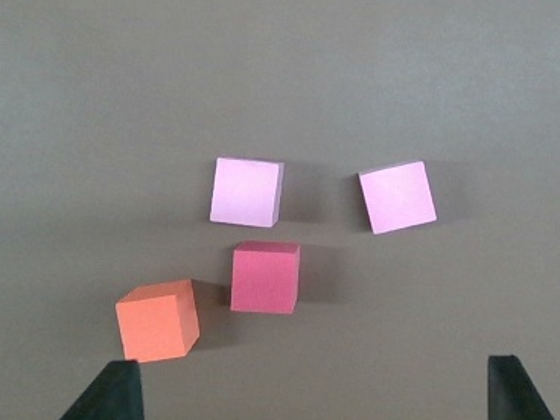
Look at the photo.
nearer to lens (pixel (157,381) / pixel (113,385)): Pixel (113,385)
depth to pixel (330,308): 642 millimeters
straight-line distance pixel (330,308) to pixel (458,405): 174 millimeters
distance camera to pixel (490,314): 620 millimeters
pixel (458,405) distance to camera: 637 millimeters
measured depth of pixel (472,267): 616 millimeters
pixel (23,248) range from camera: 678 millimeters
pixel (157,381) → pixel (113,385) length: 561 millimeters
